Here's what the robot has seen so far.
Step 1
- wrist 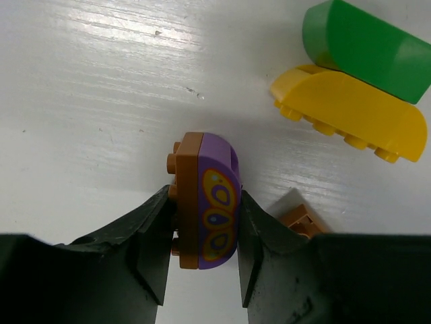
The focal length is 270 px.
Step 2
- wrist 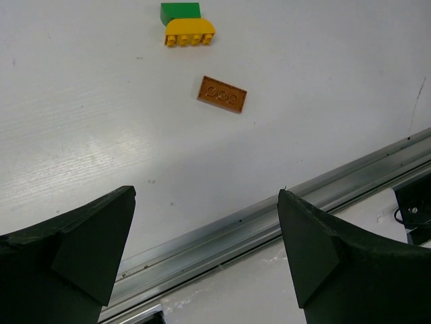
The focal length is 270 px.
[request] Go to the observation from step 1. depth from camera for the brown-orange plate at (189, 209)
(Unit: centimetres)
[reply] ~12 centimetres
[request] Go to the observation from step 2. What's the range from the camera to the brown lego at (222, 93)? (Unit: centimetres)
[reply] ~36 centimetres
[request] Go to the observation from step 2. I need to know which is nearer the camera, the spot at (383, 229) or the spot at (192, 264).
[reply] the spot at (192, 264)
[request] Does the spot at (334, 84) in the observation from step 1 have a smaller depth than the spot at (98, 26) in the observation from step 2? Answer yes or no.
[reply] yes
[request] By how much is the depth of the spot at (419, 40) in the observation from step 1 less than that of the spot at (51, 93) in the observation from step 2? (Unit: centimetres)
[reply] 22 centimetres
